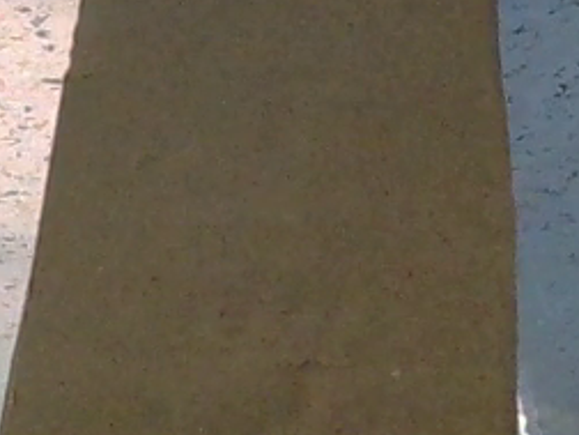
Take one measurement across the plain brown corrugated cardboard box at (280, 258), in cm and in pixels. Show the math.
True span: about 4.6 cm
Endpoints: (37, 255), (510, 261)
Apparent span = sqrt((510 - 37)^2 + (261 - 255)^2) = 473 px
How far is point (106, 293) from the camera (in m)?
0.089
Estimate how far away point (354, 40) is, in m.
0.095
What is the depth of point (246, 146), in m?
0.092
